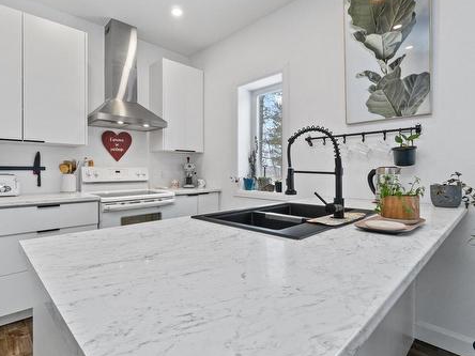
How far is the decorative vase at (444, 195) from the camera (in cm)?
154.8
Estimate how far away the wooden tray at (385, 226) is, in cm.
101.1
